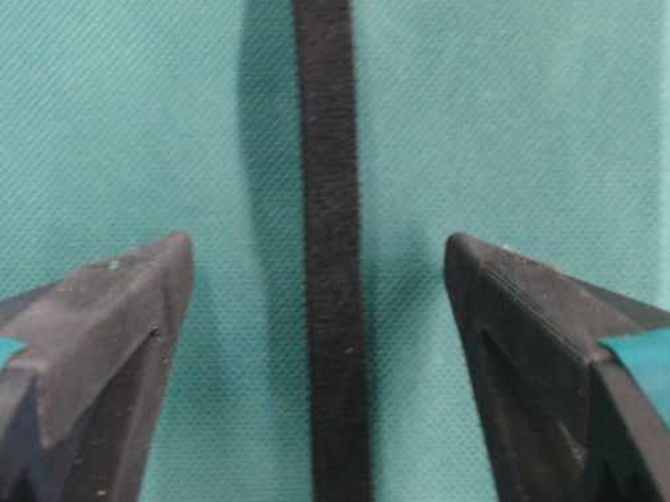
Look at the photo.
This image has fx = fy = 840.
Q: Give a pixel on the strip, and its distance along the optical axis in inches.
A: (331, 254), 5.9 in
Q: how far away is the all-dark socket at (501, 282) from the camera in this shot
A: I can't see the all-dark socket here.
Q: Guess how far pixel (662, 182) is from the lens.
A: 6.4 in.
